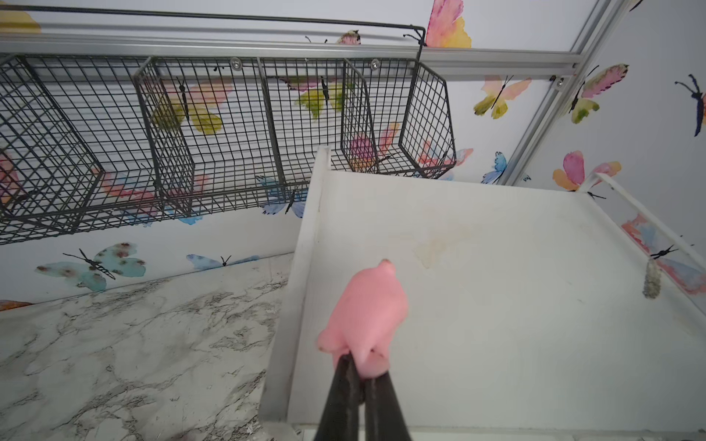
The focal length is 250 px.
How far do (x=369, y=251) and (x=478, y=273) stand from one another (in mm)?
79

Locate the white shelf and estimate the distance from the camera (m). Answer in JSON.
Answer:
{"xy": [496, 298], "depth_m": 0.165}

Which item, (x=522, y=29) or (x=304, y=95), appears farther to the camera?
(x=522, y=29)

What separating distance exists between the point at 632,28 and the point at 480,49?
0.253 metres

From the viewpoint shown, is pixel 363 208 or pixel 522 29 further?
pixel 522 29

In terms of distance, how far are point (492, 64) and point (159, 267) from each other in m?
0.717

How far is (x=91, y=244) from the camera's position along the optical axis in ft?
1.414

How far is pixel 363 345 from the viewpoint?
0.080 m

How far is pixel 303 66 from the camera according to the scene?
0.330 meters

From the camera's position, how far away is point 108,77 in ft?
0.922

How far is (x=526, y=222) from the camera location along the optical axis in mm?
222

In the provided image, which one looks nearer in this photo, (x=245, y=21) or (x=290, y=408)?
(x=290, y=408)

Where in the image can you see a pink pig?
(368,309)

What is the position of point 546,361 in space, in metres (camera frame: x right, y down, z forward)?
(0.109, 0.074, 0.142)

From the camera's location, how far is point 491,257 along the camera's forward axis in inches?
7.42

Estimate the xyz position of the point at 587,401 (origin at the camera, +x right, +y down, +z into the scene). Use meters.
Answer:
(0.123, 0.088, 0.131)

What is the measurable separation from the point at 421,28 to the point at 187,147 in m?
0.363

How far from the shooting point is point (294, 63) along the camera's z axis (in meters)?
0.325

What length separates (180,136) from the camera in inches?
13.70
